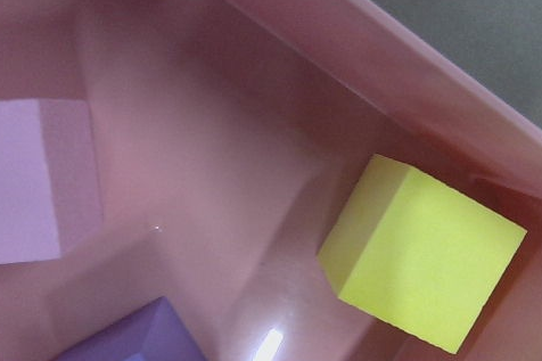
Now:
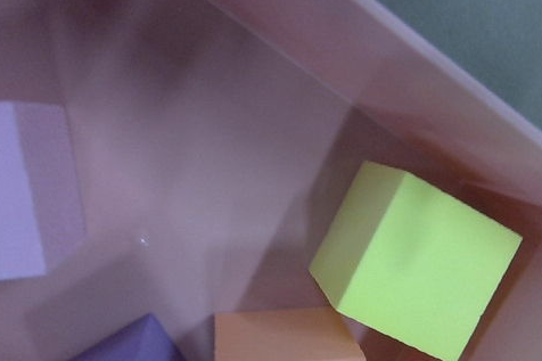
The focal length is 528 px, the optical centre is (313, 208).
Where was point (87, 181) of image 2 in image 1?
[102, 168]
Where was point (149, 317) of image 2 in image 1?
[162, 299]
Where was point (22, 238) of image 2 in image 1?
[37, 220]
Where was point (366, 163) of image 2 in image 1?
[374, 156]
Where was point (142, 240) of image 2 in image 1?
[155, 226]
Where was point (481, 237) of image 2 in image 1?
[484, 229]
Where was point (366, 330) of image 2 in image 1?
[372, 320]
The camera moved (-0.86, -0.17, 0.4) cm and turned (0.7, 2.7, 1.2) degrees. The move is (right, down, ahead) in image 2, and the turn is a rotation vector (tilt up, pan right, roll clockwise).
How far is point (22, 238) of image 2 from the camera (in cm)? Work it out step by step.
Same point in image 1: (37, 220)
Lens distortion: small
Without the rotation = (37, 220) rotated by (-0.7, -2.7, -1.2) degrees = (5, 233)
Parallax in x = 5 - 22 = -17 px
Pixels from centre = 5 - 313 = -308 px
Depth = (focal length × move right - pixels from centre × move ahead) / parallax = (528 × (-0.86) - (-308) × 0.4) / (-17) = (-454.08 - (-123.2)) / (-17) = -330.88 / (-17) = 19.5 cm
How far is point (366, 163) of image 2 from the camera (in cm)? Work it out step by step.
Same point in image 1: (374, 156)
Lens distortion: small
Without the rotation = (374, 156) rotated by (-0.7, -2.7, -1.2) degrees = (348, 162)
Parallax in x = 348 - 366 = -18 px
Pixels from centre = 348 - 313 = 35 px
Depth = (focal length × move right - pixels from centre × move ahead) / parallax = (528 × (-0.86) - 35 × 0.4) / (-18) = (-454.08 - 14) / (-18) = -468.08 / (-18) = 26.0 cm
